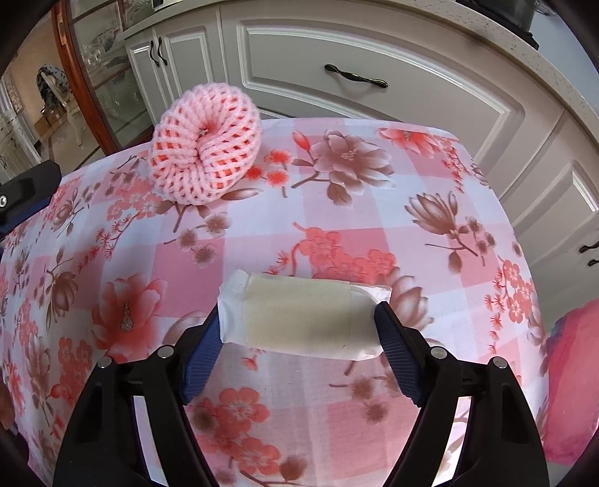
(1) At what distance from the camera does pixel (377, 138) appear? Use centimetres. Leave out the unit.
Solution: 21
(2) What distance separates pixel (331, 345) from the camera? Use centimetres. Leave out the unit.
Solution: 11
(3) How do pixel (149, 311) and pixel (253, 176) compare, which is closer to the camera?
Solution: pixel (149, 311)
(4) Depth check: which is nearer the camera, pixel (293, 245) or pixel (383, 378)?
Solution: pixel (383, 378)
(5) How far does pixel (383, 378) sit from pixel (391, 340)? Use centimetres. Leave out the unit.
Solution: 4
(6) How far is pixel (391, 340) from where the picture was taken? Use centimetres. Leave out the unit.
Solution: 9
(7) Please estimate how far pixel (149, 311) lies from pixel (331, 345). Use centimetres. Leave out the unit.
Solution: 12
